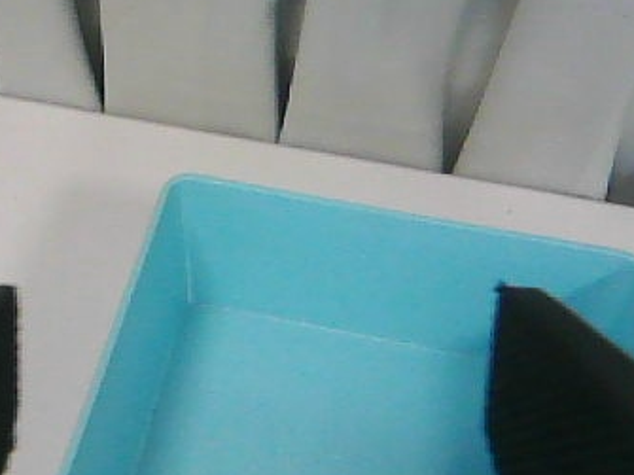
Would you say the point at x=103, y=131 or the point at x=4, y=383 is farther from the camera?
the point at x=103, y=131
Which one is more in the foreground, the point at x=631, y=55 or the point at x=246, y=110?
the point at x=631, y=55
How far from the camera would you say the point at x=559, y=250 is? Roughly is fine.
0.46 m
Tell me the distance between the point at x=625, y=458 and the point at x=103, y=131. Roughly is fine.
0.57 m
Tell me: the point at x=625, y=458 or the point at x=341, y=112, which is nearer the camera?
the point at x=625, y=458
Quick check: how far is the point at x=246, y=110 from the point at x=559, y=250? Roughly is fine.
0.24 m
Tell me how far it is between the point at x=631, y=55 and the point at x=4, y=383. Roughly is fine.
0.47 m
